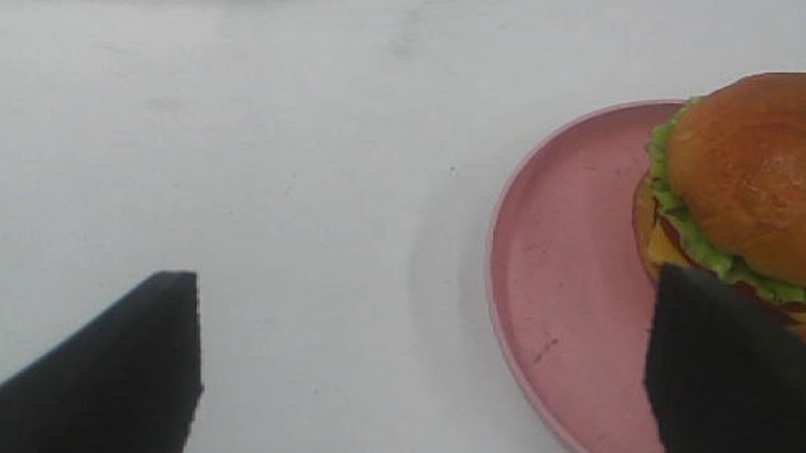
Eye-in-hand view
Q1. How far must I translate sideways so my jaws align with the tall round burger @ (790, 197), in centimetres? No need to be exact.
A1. About 15cm to the right, I think.

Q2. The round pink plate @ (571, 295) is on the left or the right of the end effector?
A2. Right, no doubt.

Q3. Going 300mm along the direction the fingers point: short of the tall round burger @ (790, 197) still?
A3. No.

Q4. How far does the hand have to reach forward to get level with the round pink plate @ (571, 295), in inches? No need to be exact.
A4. Approx. 9in.

